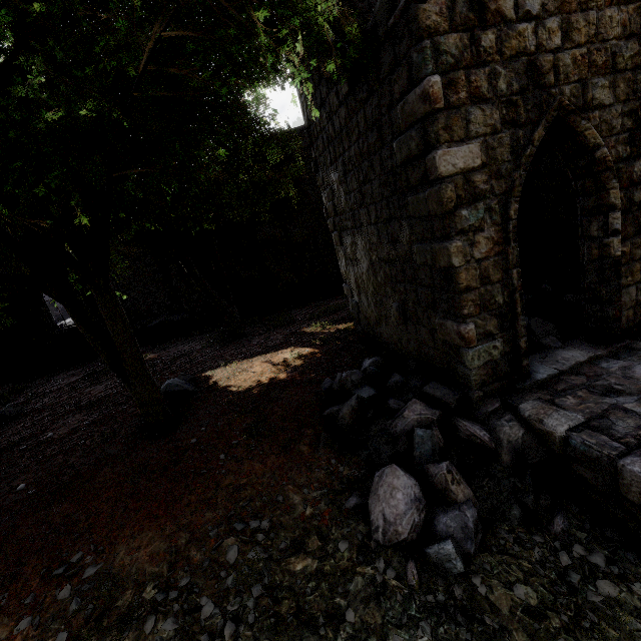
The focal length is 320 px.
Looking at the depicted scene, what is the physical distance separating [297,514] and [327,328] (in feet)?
24.8

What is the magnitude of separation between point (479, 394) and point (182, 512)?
500 cm

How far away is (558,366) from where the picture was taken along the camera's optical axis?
220 inches

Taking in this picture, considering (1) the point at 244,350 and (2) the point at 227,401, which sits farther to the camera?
(1) the point at 244,350

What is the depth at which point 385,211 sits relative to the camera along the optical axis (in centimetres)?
627

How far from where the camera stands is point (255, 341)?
1222 centimetres

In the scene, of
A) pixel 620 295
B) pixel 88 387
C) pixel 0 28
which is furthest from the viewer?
pixel 88 387

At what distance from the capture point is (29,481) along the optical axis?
609 cm

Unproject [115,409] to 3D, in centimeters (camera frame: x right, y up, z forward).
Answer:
(-552, -239, 863)

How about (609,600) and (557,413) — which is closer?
(609,600)

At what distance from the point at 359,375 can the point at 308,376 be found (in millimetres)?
1756

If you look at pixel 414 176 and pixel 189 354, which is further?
pixel 189 354

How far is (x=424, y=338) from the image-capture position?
6.35m

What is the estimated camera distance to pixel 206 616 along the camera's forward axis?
12.2ft

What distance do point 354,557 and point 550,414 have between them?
3398 millimetres

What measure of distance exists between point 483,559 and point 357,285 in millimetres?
6730

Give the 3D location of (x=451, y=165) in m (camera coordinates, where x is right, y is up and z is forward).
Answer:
(1.77, 2.10, 4.34)

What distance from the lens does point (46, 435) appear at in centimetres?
789

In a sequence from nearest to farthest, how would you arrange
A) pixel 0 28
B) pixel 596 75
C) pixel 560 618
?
1. pixel 560 618
2. pixel 0 28
3. pixel 596 75

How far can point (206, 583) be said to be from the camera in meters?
4.02

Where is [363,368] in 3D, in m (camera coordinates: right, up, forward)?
(0.98, -1.09, 7.37)

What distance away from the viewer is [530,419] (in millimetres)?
4742

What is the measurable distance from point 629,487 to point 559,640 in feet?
5.80
